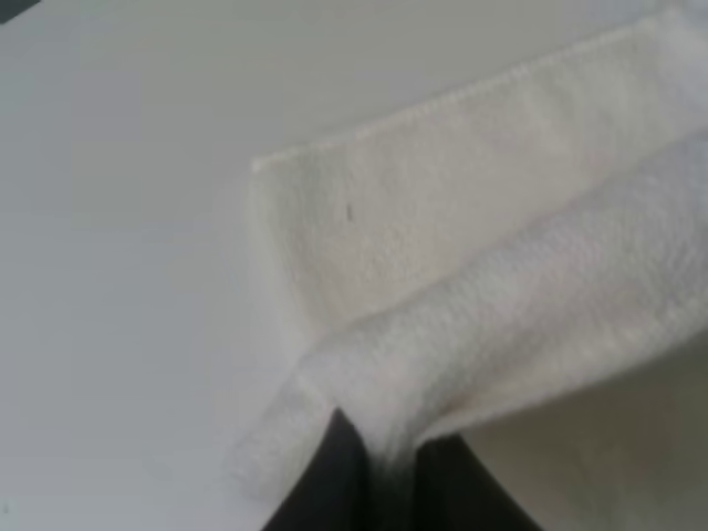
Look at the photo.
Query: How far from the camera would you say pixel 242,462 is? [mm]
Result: 213
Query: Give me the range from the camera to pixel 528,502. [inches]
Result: 7.9
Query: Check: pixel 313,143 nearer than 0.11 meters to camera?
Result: no
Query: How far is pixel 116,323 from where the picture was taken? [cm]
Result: 23.9
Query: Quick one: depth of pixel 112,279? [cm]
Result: 24.6
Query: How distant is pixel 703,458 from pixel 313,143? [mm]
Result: 167
